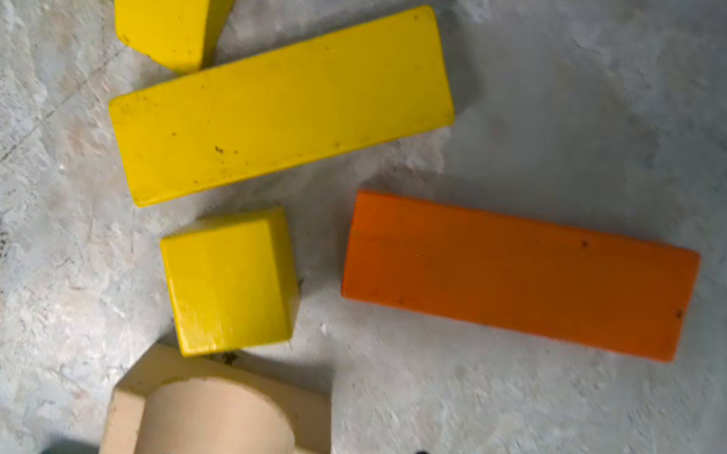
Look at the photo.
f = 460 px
How far away from the viewer does the surface at <392, 347> sit? Give it in cm. Format: JSON
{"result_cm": 14.9}
Range to the surface at <381, 240>? Give it in cm. Format: JSON
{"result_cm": 13.0}
the surface at <249, 321> vs the surface at <445, 48>, which is further away
Format: JSON
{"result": "surface at <445, 48>"}
